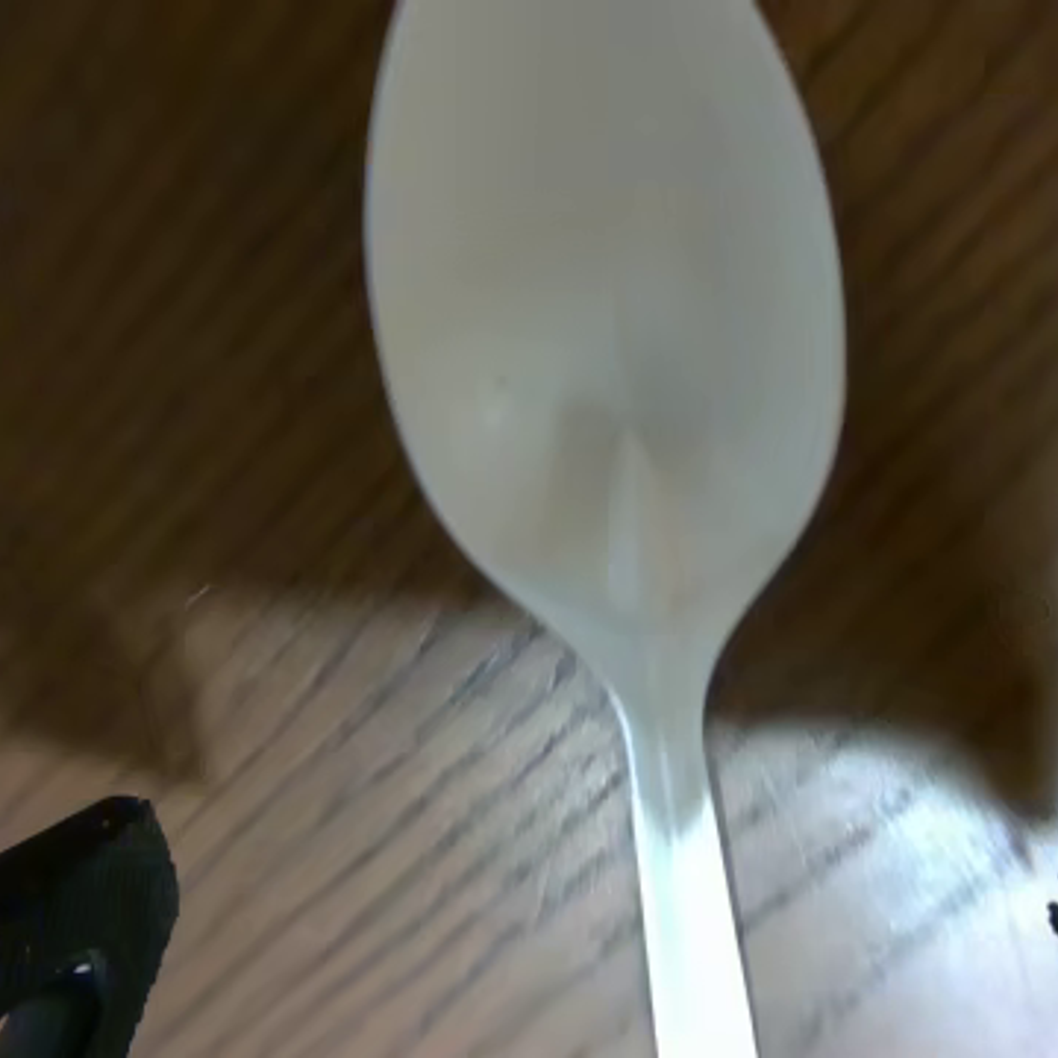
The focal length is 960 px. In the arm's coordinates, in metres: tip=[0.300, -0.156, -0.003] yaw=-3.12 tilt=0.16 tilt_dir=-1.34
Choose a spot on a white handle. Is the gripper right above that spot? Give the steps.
White handle: at (697, 971)
Where the gripper would land: (600, 832)
Gap right in the picture ≈ 0.011 m
Gap up in the picture ≈ -0.017 m
Picture right, in the arm's axes = (cos(yaw), sin(yaw)) = (cos(-3.12), sin(-3.12)) = (-1.000, -0.022)
Picture up, in the arm's axes = (-sin(yaw), cos(yaw)) = (0.022, -1.000)
Move = gap right * picture right + gap up * picture up = 0.011 * (-1.000, -0.022) + (-0.017) * (0.022, -1.000) = (-0.011, 0.017) m
Goal = tip + move = (0.300, -0.156) + (-0.011, 0.017) = (0.289, -0.139) m
Length of the move = sqrt((-0.011)^2 + 0.017^2) = 0.02025 m
Lined up (within 0.02 m)? 0.02025 >= 0.02, so no
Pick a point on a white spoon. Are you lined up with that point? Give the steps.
White spoon: at (603, 283)
Where the gripper would land: (600, 832)
Gap right in the picture ≈ 0.000 m
Gap up in the picture ≈ 0.057 m
Picture right, in the arm's axes = (cos(yaw), sin(yaw)) = (cos(-3.12), sin(-3.12)) = (-1.000, -0.022)
Picture up, in the arm's axes = (-sin(yaw), cos(yaw)) = (0.022, -1.000)
Move = gap right * picture right + gap up * picture up = 0.000 * (-1.000, -0.022) + 0.057 * (0.022, -1.000) = (0.001, -0.057) m
Goal = tip + move = (0.300, -0.156) + (0.001, -0.057) = (0.301, -0.213) m
Length of the move = sqrt(0.001^2 + (-0.057)^2) = 0.057 m
Lined up (within 0.02 m)? 0.057 >= 0.02, so no
